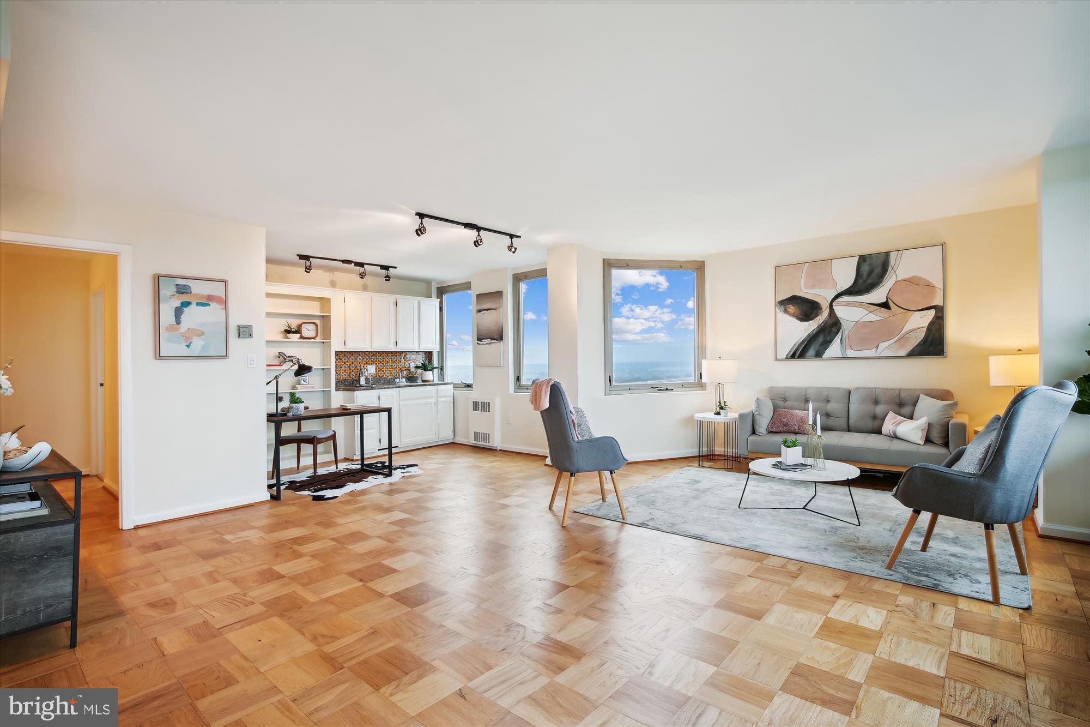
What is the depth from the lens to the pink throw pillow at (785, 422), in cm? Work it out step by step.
Opposite edges: (770, 420), (807, 422)
Real span across the line of sight ≈ 38.1 cm
Span in pixels = √((807 - 770)² + (422 - 420)²) = 37 px
Focal length ≈ 520 px
Depth = focal length × real span / span in pixels = 520 × 38.1 / 37 = 535.5 cm
